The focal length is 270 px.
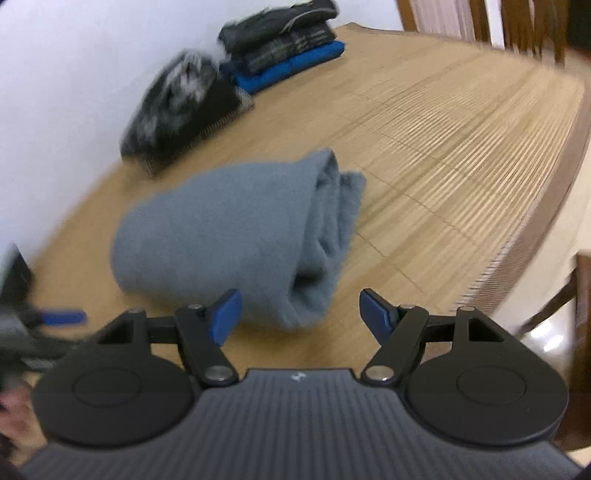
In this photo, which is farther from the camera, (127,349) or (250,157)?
(250,157)

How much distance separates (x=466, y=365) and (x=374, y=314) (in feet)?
0.198

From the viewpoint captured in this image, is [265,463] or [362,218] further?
[362,218]

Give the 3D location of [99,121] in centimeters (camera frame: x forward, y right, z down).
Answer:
(56.7, -57.8, -36.7)

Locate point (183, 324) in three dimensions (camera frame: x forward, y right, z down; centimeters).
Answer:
(8.3, -3.9, 2.5)

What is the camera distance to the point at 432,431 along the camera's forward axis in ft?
0.134

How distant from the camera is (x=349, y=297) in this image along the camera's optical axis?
214 mm

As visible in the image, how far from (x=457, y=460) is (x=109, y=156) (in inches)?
35.65

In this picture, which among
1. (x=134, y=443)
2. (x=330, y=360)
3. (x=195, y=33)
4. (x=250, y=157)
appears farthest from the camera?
(x=195, y=33)

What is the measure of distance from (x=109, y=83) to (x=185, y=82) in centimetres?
40.4

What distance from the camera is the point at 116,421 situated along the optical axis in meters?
0.039

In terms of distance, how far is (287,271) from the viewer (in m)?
0.174

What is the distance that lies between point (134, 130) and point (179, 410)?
1.753ft

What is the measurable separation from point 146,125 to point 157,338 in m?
0.474

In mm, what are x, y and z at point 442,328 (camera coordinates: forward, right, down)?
(86, 50, 28)

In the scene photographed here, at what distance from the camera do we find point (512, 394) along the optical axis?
1.69 inches

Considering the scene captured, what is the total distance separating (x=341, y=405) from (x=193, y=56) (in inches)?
21.22

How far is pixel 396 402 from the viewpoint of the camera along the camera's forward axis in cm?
4.9

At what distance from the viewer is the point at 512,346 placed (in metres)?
0.059

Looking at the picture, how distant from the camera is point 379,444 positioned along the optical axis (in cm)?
3.9

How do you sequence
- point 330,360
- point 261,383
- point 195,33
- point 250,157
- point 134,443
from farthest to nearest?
point 195,33 > point 250,157 > point 330,360 > point 261,383 > point 134,443

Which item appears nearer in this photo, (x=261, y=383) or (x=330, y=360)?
(x=261, y=383)

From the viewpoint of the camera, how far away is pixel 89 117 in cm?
54.2
